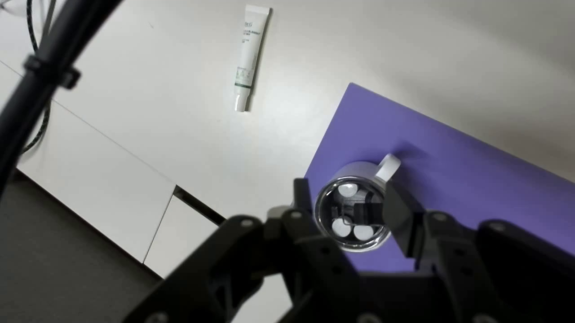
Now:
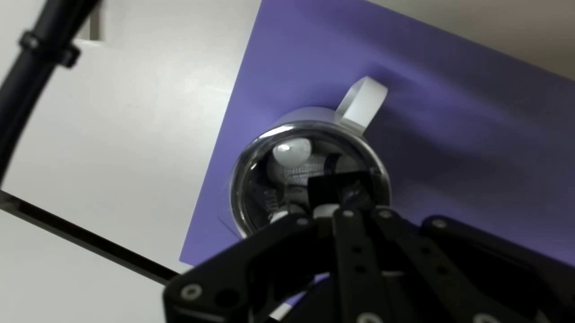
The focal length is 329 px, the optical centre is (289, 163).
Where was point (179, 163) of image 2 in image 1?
[282, 184]
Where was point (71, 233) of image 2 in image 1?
[213, 217]
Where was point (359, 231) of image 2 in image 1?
on the gripper
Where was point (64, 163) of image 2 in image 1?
[217, 176]
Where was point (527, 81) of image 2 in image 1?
[496, 160]
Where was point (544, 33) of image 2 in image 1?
[508, 133]
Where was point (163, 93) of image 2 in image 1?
[279, 143]
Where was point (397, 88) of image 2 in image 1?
[416, 155]
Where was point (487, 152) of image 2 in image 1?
[470, 200]
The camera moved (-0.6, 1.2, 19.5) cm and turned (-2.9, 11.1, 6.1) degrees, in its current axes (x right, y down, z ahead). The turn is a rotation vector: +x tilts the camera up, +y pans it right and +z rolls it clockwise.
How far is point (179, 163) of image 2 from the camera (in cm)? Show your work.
Same point in image 1: (282, 184)
Lens distortion: small
Without the rotation = (282, 184) rotated by (2.9, -11.1, -6.1) degrees = (219, 172)
Shift in x = 219 − 179 = 40 px
Pixels from centre = 219 − 289 = -70 px
Depth = (focal length × move right − pixels from centre × move ahead) ÷ shift = (329 × (-0.6) − (-70) × 19.5) ÷ 40 = (-197.4 − (-1365)) ÷ 40 = 1167.6 ÷ 40 = 29.2 cm
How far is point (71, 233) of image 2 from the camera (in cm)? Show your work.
Same point in image 1: (213, 217)
Lens distortion: small
Without the rotation = (213, 217) rotated by (2.9, -11.1, -6.1) degrees = (149, 215)
Shift in x = 149 − 71 = 78 px
Pixels from centre = 149 − 289 = -140 px
Depth = (focal length × move right − pixels from centre × move ahead) ÷ shift = (329 × (-0.6) − (-140) × 19.5) ÷ 78 = (-197.4 − (-2730)) ÷ 78 = 2532.6 ÷ 78 = 32.5 cm
